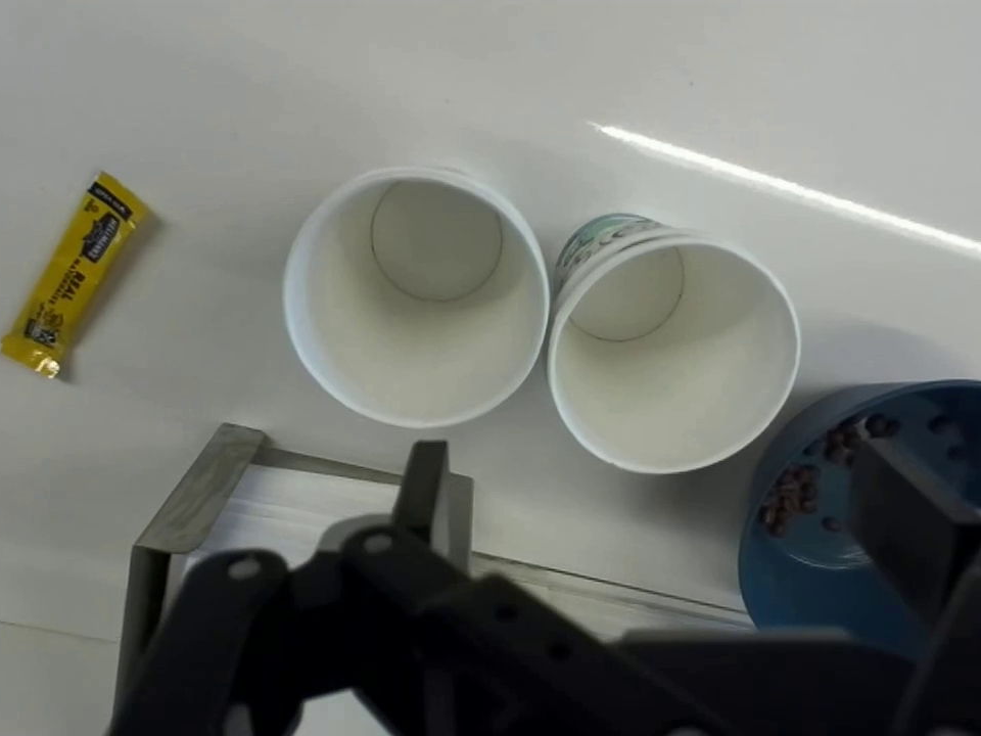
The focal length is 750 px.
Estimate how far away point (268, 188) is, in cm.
35.1
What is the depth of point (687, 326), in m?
0.347
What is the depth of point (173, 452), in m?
0.404
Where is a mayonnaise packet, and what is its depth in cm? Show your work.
Pixel: (110, 213)
Edges: (50, 261), (97, 287)
Size in the image = sqrt((97 - 50)**2 + (287 - 261)**2) = 54 px
Physical size ~ 2.5 cm
Depth = focal length * physical size / size in the image = 750 * 2.5 / 54 = 34.7 cm
